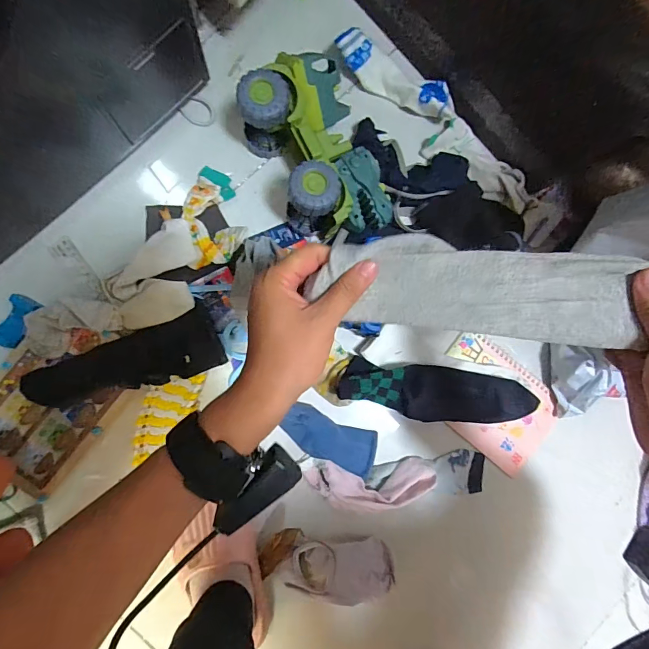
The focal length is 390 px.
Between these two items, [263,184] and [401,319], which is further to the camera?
[263,184]

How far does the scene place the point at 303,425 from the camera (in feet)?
1.668

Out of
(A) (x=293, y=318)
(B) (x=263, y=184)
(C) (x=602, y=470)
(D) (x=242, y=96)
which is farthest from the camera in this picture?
(C) (x=602, y=470)

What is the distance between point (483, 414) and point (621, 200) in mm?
285

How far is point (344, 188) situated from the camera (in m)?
0.462

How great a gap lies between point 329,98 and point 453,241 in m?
0.238

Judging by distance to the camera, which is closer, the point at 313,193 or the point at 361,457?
the point at 313,193

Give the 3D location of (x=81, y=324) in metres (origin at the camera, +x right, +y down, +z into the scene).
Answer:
(-0.291, 0.000, 0.470)

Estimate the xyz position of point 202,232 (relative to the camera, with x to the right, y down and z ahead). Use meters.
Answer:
(-0.159, -0.119, 0.511)

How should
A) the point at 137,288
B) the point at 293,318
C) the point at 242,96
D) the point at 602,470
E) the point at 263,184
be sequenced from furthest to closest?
the point at 602,470
the point at 263,184
the point at 137,288
the point at 242,96
the point at 293,318

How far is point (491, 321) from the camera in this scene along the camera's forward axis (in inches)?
11.14

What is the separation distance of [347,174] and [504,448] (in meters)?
0.427

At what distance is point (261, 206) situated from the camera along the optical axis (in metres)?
0.538

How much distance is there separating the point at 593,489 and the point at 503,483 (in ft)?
0.467

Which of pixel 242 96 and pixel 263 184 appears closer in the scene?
pixel 242 96

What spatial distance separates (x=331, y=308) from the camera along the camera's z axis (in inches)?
11.01

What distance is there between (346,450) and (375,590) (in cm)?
17.0

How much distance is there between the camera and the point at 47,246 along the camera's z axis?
19.70 inches

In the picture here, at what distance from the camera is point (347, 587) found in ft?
1.580

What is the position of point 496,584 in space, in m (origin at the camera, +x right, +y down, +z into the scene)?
(0.255, 0.387, 0.585)

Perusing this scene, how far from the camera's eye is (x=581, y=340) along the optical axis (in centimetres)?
27.5

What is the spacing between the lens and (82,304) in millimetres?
479

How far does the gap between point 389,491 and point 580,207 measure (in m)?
0.474
